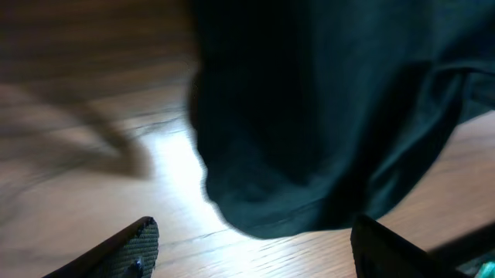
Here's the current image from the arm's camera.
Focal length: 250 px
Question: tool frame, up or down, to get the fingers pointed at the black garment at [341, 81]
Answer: up

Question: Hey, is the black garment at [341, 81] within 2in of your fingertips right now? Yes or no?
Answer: no

